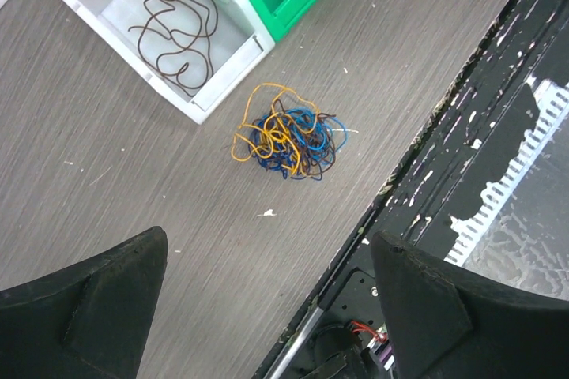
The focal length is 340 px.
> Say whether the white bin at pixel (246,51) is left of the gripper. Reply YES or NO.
YES
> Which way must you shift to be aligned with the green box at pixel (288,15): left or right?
right
